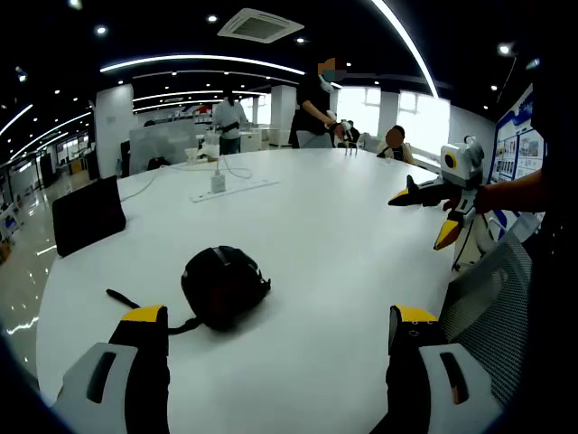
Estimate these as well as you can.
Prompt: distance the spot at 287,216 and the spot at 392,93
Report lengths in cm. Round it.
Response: 561

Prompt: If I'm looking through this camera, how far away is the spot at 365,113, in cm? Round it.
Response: 466

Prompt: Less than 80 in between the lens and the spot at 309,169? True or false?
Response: true

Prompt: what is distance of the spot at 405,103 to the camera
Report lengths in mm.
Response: 3601

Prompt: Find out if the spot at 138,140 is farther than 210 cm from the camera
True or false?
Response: false

